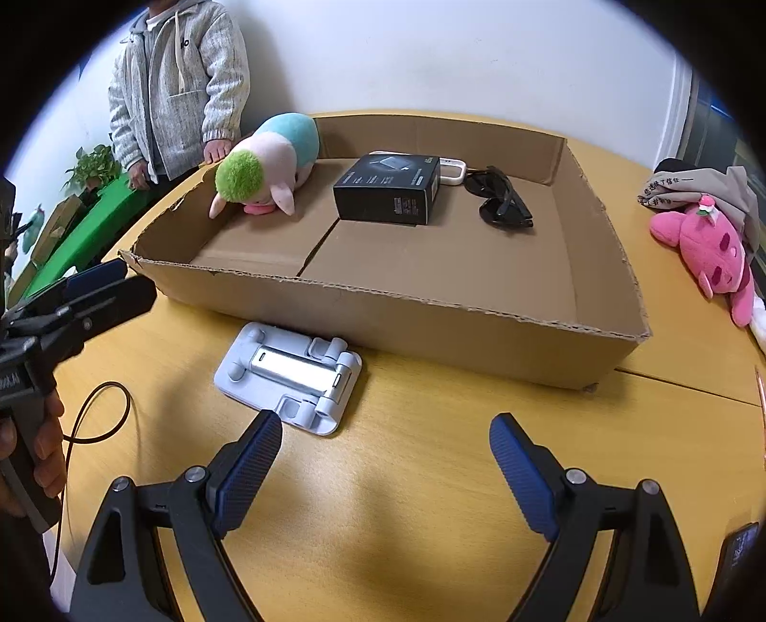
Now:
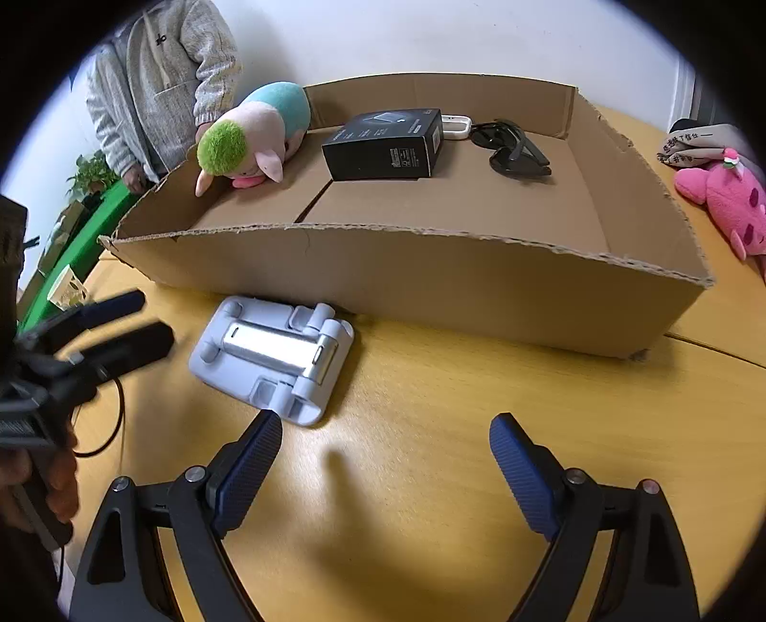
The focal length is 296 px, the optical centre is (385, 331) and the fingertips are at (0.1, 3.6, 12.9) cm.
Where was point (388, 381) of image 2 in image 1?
[387, 401]
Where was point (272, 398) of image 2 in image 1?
[296, 413]
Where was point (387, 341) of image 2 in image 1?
[387, 370]
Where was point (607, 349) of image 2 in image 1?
[564, 382]
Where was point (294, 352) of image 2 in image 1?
[315, 377]
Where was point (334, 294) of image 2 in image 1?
[346, 331]
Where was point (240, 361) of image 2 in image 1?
[265, 381]
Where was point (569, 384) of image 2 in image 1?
[532, 409]
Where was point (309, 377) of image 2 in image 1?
[330, 398]
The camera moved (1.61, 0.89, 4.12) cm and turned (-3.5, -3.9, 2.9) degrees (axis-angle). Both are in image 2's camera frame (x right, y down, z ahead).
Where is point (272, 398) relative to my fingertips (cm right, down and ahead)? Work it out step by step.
Match in image 1: (296, 413)
Lens distortion: small
With the camera's turn undone = (296, 413) rotated by (3.5, 3.9, -2.9) degrees = (322, 396)
Disparity in x = 322 - 272 = 50 px
Pixels from centre = 322 - 385 = -63 px
Depth = (focal length * move right - pixels from centre * move ahead) / disparity = (296 * 1.61 - (-63) * 4.12) / 50 = (476.56 - (-259.56)) / 50 = 736.12 / 50 = 14.7 cm
Right of the camera: about -6.0 cm
Down from the camera: about 3.6 cm
Offset = (right, down, depth) - fingertips = (-6.0, 3.6, 14.7) - (0.1, 3.6, 12.9) = (-6.1, 0.0, 1.8) cm
If I closed now, would that point be between the fingertips? no
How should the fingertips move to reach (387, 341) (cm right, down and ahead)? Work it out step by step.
Match in image 1: (387, 370)
Lens distortion: small
With the camera's turn undone = (387, 370) rotated by (3.5, 3.9, -2.9) degrees = (409, 351)
Disparity in x = 409 - 387 = 22 px
Pixels from centre = 409 - 385 = 24 px
Depth = (focal length * move right - pixels from centre * move ahead) / disparity = (296 * 1.61 - 24 * 4.12) / 22 = (476.56 - 98.88) / 22 = 377.68 / 22 = 17.2 cm
Right of the camera = (x - centre x) * depth / focal length = (387 - 385) * 17.2 / 296 = 0.1 cm
Down from the camera = (y - centre y) * depth / focal length = (341 - 331) * 17.2 / 296 = 0.6 cm
Offset = (right, down, depth) - fingertips = (0.1, 0.6, 17.2) - (0.1, 3.6, 12.9) = (0.0, -3.0, 4.3) cm
If I closed now, would that point be between the fingertips? no
